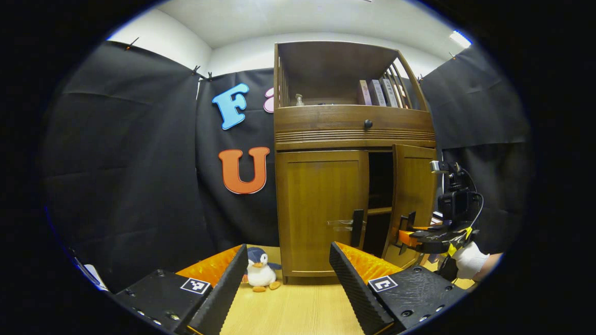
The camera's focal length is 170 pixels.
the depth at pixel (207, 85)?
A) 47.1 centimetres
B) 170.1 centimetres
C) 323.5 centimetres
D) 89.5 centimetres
D) 89.5 centimetres
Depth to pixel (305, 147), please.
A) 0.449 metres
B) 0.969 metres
A) 0.449 metres
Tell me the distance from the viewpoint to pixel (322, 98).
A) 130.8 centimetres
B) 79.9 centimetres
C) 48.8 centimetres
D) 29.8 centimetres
B) 79.9 centimetres
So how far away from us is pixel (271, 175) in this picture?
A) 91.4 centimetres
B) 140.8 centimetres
A) 91.4 centimetres
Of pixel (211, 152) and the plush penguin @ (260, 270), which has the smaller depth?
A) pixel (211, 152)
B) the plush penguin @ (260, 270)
B) the plush penguin @ (260, 270)
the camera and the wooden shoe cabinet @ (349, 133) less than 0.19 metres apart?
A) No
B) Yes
A) No
